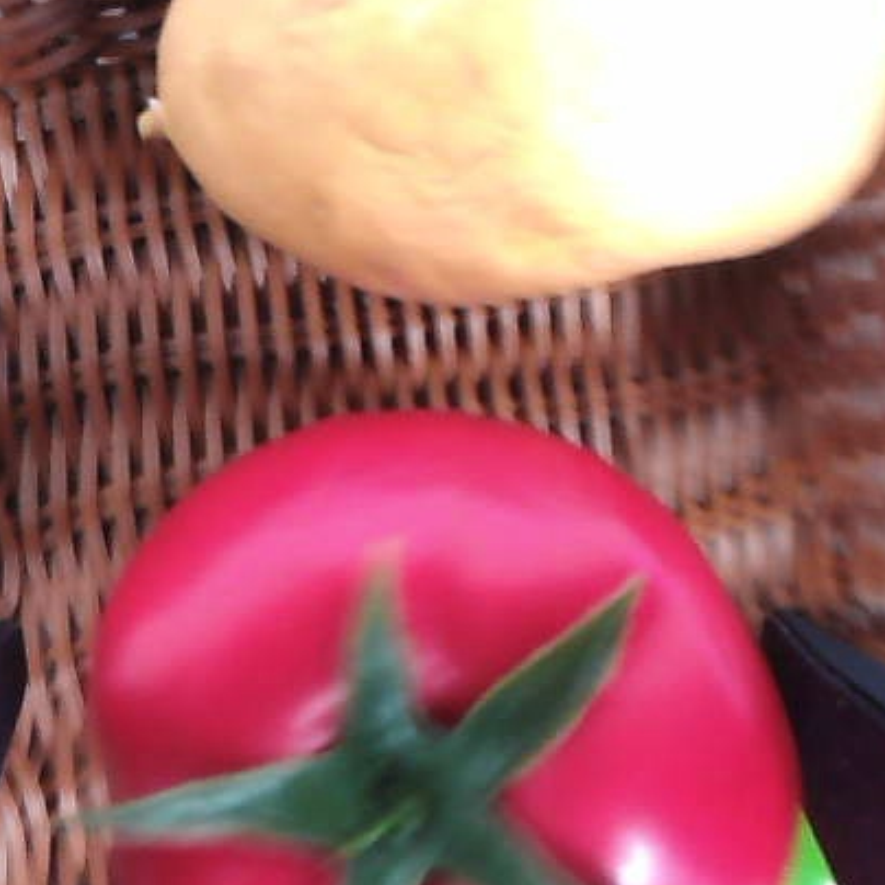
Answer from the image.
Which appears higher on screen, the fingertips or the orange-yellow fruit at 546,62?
In the picture, the orange-yellow fruit at 546,62 appears higher than the fingertips.

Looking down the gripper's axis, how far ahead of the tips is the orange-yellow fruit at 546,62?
Along the gripper's pointing direction, the orange-yellow fruit at 546,62 lies ahead of the fingertips by 0.6 cm.

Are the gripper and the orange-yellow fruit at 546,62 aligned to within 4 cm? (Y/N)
N

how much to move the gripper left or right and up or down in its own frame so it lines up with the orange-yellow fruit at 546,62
In the end effector's frame, pointing the fingers straight at the orange-yellow fruit at 546,62 calls for a shift of 1.5 cm to the right and 6.8 cm up.

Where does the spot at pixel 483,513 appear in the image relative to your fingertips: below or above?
In the image, the spot at pixel 483,513 is above the fingertips.

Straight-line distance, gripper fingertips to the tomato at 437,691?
The tomato at 437,691 lies roughly 2.5 cm from the fingertips.

